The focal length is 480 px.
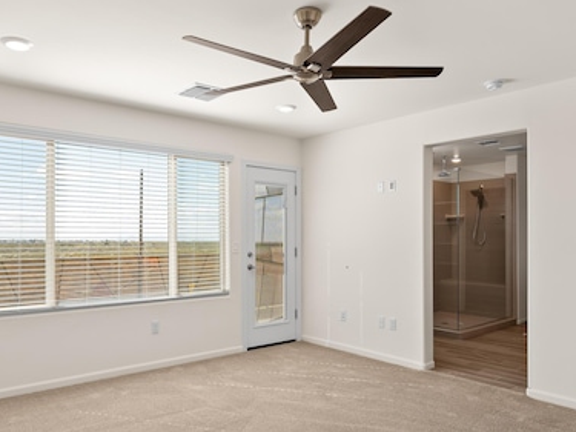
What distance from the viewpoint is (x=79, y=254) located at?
13.6 feet

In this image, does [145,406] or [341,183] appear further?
[341,183]

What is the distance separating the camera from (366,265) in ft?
17.3

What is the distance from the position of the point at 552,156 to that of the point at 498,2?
1.75 m

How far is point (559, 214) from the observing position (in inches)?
156

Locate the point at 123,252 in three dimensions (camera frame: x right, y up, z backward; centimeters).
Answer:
(-156, -35, -444)

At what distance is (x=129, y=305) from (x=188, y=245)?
2.90 ft

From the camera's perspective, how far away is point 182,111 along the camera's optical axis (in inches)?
184

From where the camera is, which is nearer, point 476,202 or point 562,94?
point 562,94

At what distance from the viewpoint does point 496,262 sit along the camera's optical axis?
24.5 ft

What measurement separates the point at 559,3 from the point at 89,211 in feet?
12.0

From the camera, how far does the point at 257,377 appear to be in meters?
4.30

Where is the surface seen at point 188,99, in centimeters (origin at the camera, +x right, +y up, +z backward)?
(-89, 102, -427)

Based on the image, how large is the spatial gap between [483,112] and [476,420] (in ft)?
8.41

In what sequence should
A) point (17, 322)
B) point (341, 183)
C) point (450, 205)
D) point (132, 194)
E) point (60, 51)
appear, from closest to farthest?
1. point (60, 51)
2. point (17, 322)
3. point (132, 194)
4. point (341, 183)
5. point (450, 205)

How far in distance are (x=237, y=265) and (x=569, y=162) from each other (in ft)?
10.3

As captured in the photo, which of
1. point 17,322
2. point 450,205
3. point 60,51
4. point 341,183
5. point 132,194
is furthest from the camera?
point 450,205

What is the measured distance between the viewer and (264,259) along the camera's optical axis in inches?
221

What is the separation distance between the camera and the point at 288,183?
19.3 feet

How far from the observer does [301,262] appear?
19.5 ft

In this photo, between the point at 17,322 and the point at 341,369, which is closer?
the point at 17,322

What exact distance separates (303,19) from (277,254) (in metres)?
3.41

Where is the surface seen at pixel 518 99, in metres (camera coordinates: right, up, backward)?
(1.87, 0.94, -4.24)
